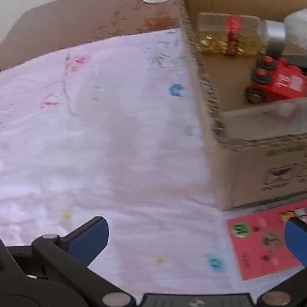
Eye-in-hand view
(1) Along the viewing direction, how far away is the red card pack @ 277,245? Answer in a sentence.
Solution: It's 15.9 cm away.
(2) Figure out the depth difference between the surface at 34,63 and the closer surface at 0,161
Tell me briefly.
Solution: Close to 10.1 cm.
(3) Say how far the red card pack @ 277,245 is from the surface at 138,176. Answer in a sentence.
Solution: It's about 11.8 cm.
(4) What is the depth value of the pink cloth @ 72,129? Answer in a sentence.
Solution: I'd estimate 26.1 cm.
